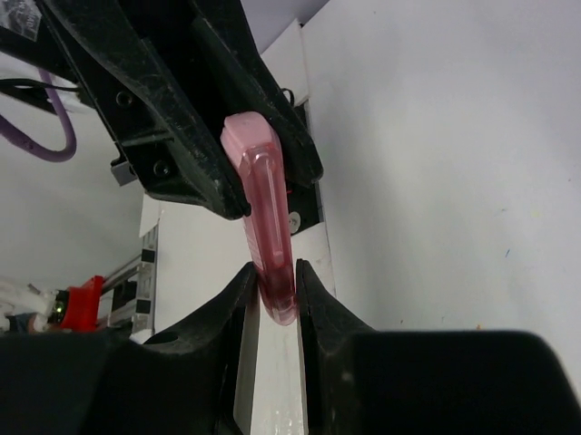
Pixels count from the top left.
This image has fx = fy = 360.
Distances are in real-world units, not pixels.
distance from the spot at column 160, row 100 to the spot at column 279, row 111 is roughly 3.6 centimeters
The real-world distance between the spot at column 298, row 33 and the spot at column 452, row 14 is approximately 28.4 centimeters.
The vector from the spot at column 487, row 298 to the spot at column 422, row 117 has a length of 19.3 centimeters.
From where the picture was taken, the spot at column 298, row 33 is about 59.1 centimeters away.
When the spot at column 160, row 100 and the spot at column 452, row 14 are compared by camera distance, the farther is the spot at column 452, row 14.
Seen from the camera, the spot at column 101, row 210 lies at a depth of 116.9 centimeters.
